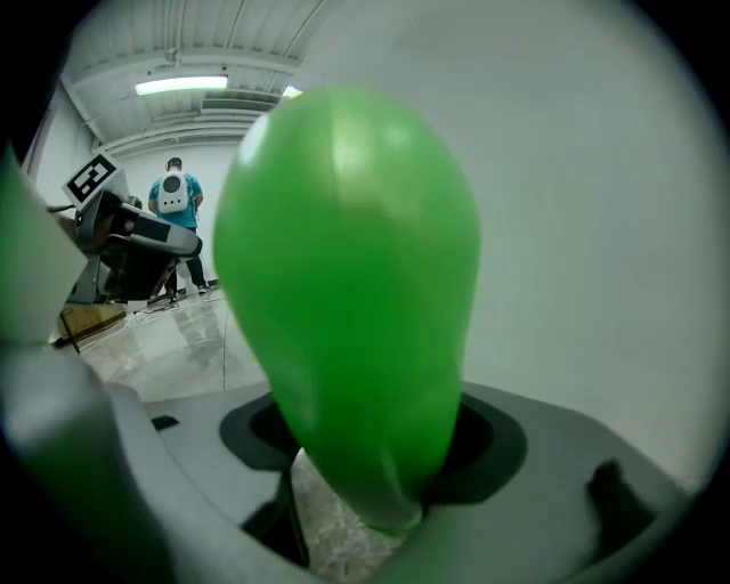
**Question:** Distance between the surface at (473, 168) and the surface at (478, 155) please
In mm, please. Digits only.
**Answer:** 57

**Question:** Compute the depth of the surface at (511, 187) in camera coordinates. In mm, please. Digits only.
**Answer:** 414

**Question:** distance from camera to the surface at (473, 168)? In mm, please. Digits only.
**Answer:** 498

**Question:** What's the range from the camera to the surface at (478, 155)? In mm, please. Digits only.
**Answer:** 476

